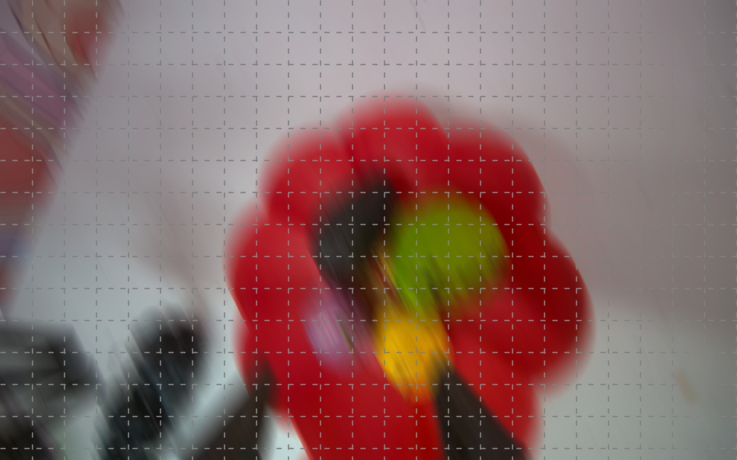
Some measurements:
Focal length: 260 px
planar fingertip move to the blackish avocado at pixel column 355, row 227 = 0.003 m right, 0.001 m up.
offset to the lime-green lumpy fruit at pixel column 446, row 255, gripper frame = 0.056 m right, 0.007 m up, 0.066 m forward.
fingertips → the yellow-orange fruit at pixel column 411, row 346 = 0.089 m.
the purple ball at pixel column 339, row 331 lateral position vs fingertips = 0.009 m left.
